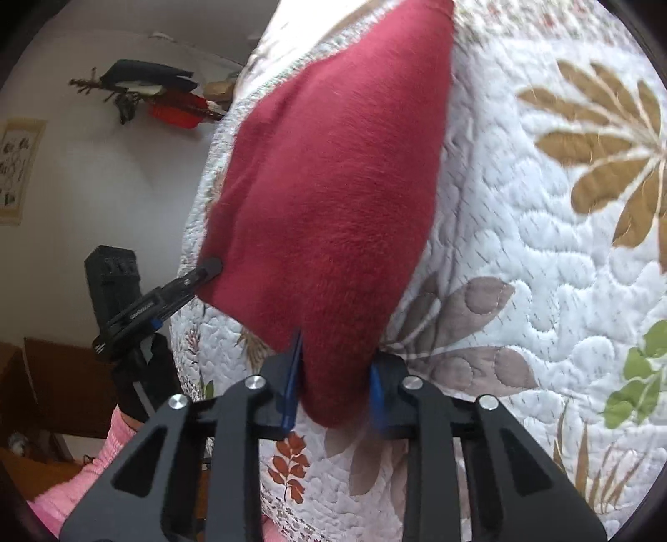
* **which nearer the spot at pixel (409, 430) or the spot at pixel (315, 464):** the spot at pixel (409, 430)
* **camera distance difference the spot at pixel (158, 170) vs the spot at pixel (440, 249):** 149.6 centimeters
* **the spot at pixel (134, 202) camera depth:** 154.8 centimeters
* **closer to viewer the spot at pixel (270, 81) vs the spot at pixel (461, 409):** the spot at pixel (461, 409)
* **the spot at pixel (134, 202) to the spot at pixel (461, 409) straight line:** 230.8 centimeters
